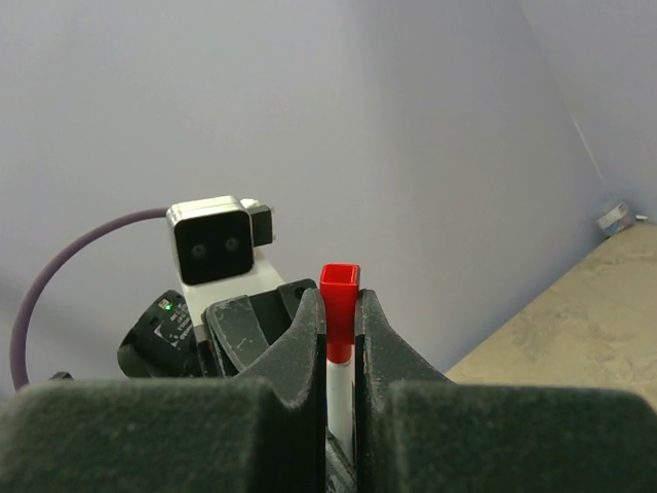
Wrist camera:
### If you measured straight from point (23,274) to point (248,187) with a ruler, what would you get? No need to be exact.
349mm

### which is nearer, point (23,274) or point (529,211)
point (23,274)

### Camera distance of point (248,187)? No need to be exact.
697mm

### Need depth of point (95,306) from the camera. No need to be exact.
682mm

